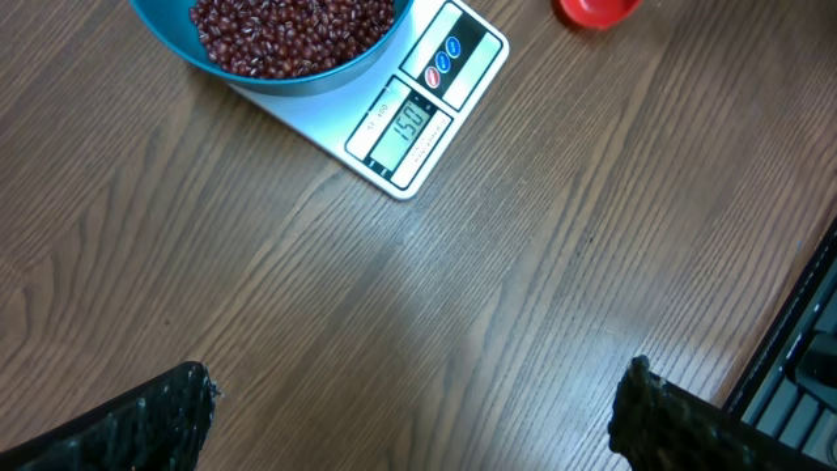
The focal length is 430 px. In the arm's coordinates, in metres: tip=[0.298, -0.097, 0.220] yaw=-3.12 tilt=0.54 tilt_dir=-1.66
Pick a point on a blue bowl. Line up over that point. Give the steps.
Blue bowl: at (181, 32)
Spot straight below the gripper: (397, 305)
Error right in the picture ~ -0.135 m
Error up in the picture ~ 0.168 m
Picture right, in the arm's axes = (cos(yaw), sin(yaw)) = (cos(-3.12), sin(-3.12)) = (-1.000, -0.022)
Picture up, in the arm's axes = (-sin(yaw), cos(yaw)) = (0.022, -1.000)
Move = error right * picture right + error up * picture up = -0.135 * (-1.000, -0.022) + 0.168 * (0.022, -1.000) = (0.139, -0.165) m
Goal = tip + move = (0.298, -0.097) + (0.139, -0.165) = (0.437, -0.262) m
Distance to move = sqrt(0.139**2 + (-0.165)**2) = 0.216 m
Lined up before the move (within 0.02 m)? 0.216 >= 0.02, so no
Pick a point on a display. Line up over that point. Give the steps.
Display: at (406, 128)
Spot straight below the gripper: (397, 305)
Error right in the picture ~ 0.004 m
Error up in the picture ~ 0.130 m
Picture right, in the arm's axes = (cos(yaw), sin(yaw)) = (cos(-3.12), sin(-3.12)) = (-1.000, -0.022)
Picture up, in the arm's axes = (-sin(yaw), cos(yaw)) = (0.022, -1.000)
Move = error right * picture right + error up * picture up = 0.004 * (-1.000, -0.022) + 0.130 * (0.022, -1.000) = (-0.001, -0.130) m
Goal = tip + move = (0.298, -0.097) + (-0.001, -0.130) = (0.297, -0.227) m
Distance to move = sqrt((-0.001)**2 + (-0.130)**2) = 0.130 m
Lined up before the move (within 0.02 m)? 0.130 >= 0.02, so no
